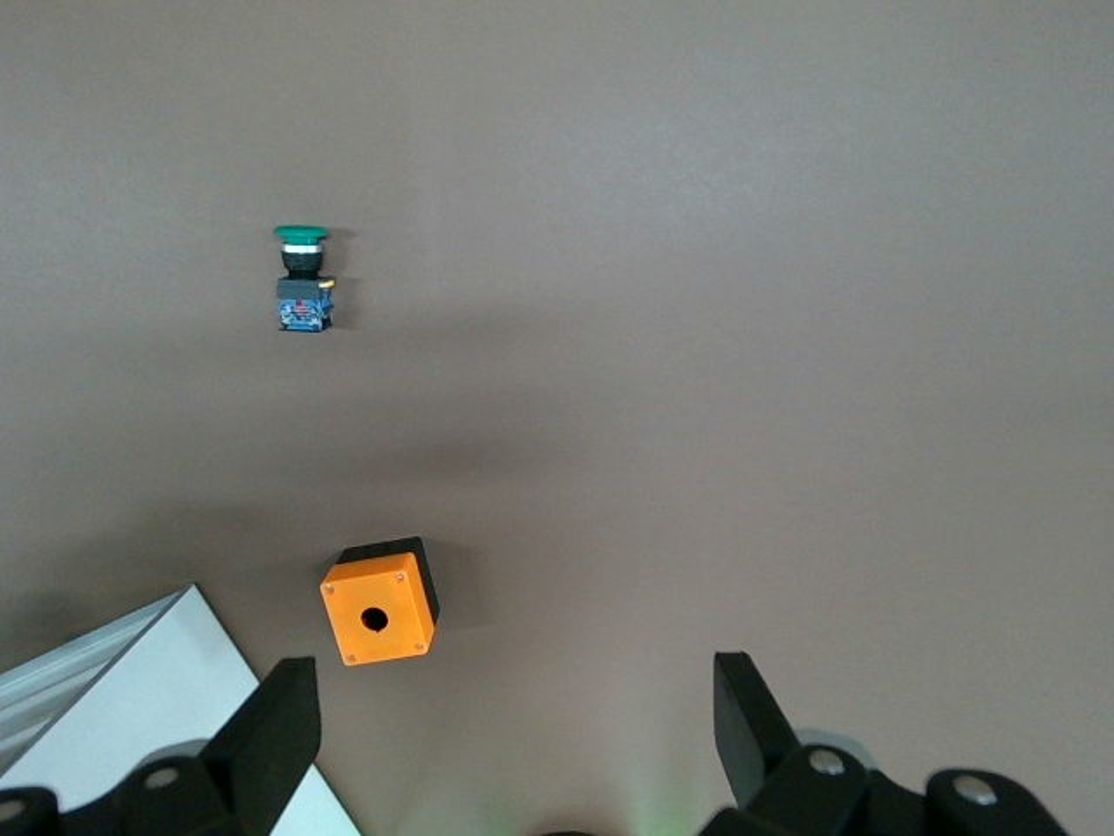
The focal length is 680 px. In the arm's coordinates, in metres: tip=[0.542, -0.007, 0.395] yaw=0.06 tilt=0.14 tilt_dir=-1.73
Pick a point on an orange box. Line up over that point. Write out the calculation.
Orange box: at (380, 600)
Going straight down, the gripper lands at: (557, 371)
Gap right in the picture: about -0.143 m
Gap up in the picture: about -0.173 m
Picture right, in the arm's axes = (cos(yaw), sin(yaw)) = (cos(0.06), sin(0.06)) = (0.998, 0.060)
Picture up, in the arm's axes = (-sin(yaw), cos(yaw)) = (-0.060, 0.998)
Move = gap right * picture right + gap up * picture up = -0.143 * (0.998, 0.060) + (-0.173) * (-0.060, 0.998) = (-0.132, -0.181) m
Goal = tip + move = (0.542, -0.007) + (-0.132, -0.181) = (0.410, -0.188) m
Length of the move = sqrt((-0.132)^2 + (-0.181)^2) = 0.224 m
Lined up before the move (within 0.02 m)? 0.224 >= 0.02, so no
